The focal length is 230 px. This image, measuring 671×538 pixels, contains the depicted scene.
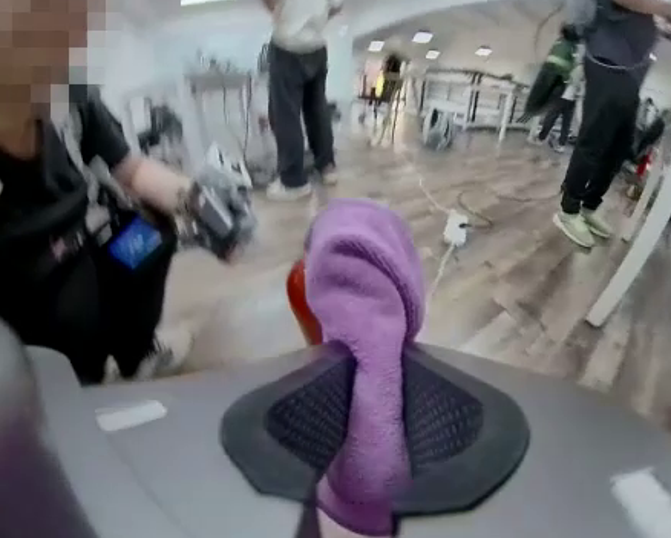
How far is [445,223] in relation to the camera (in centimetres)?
102.2

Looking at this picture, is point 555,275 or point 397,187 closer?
point 555,275

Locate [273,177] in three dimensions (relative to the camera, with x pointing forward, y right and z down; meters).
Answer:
(1.494, -0.435, -0.603)

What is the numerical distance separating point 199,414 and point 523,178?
2198mm

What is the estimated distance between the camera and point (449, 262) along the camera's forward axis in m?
0.814

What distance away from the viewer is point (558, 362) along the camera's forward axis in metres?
0.450

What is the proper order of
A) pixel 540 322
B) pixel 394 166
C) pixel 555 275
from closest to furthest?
pixel 540 322 → pixel 555 275 → pixel 394 166

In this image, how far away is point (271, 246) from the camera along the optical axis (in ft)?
3.311

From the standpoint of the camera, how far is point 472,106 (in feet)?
8.855

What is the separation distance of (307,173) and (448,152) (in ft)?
5.144

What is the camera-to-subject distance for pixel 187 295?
0.836 meters

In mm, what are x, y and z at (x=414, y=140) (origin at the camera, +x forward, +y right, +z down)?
(2346, 896, -1511)

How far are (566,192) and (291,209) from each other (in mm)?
1483

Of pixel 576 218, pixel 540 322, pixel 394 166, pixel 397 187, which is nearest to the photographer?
pixel 540 322

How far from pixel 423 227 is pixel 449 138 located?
1.672 meters

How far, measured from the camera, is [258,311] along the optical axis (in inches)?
29.83

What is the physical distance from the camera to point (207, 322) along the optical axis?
742 mm

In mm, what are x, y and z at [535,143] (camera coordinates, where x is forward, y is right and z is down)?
(2514, 3187, -1961)

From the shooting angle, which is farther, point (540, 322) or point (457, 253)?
point (457, 253)

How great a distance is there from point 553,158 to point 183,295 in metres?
3.729

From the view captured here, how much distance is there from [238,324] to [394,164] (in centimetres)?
159.4

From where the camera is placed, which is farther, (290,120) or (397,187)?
(397,187)

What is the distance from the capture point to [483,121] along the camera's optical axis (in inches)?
117.80
